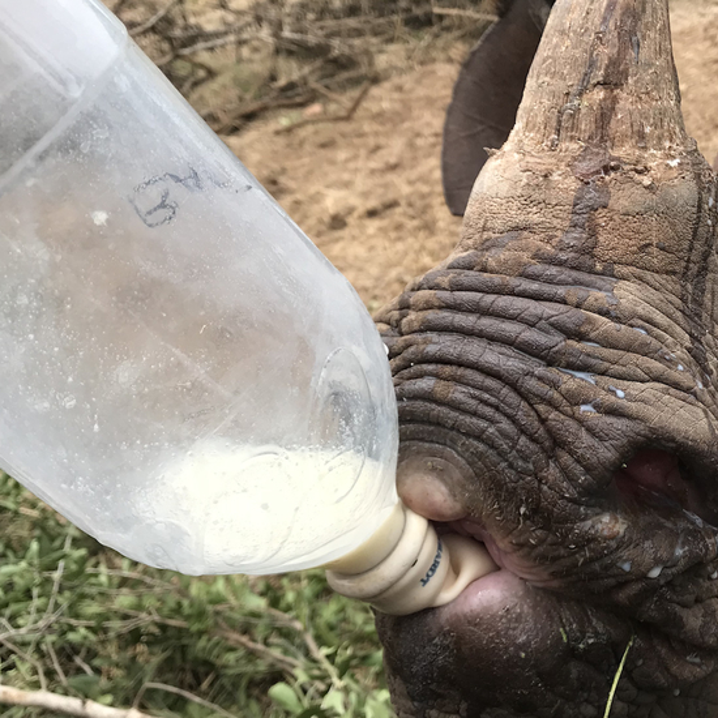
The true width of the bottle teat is 0.040 m.
